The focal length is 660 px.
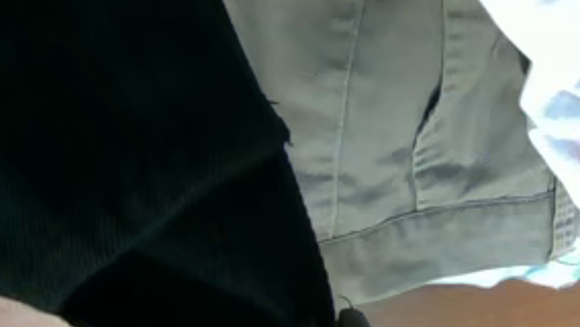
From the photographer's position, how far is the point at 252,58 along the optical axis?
0.205 m

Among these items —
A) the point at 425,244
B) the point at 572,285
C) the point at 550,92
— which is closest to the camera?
the point at 550,92

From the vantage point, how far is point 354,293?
0.267 metres

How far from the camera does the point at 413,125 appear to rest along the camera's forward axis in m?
0.223

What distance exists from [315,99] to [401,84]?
0.027 metres

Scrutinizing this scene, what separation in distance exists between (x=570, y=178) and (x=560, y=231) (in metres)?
0.031

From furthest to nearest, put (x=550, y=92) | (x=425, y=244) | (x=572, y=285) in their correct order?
(x=572, y=285) → (x=425, y=244) → (x=550, y=92)

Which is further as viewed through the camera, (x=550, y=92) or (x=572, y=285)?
(x=572, y=285)

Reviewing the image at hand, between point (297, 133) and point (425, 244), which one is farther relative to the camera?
point (425, 244)

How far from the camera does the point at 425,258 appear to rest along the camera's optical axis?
10.64 inches

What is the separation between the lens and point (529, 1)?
17.3 centimetres

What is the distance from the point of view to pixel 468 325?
0.330 meters

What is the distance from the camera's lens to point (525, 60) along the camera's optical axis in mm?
225

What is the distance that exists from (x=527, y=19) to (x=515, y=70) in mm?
52

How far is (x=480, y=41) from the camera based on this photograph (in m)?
0.190

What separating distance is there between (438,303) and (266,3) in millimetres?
182

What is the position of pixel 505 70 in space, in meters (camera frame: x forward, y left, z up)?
(0.223, -0.074, 0.032)

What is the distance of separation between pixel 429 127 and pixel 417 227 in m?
0.050

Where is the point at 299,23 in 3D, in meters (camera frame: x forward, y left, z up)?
(0.198, -0.003, 0.042)

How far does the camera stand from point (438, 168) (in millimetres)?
248

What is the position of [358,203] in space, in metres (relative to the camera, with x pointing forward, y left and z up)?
(0.241, -0.025, -0.014)

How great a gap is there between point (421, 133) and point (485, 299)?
0.126m
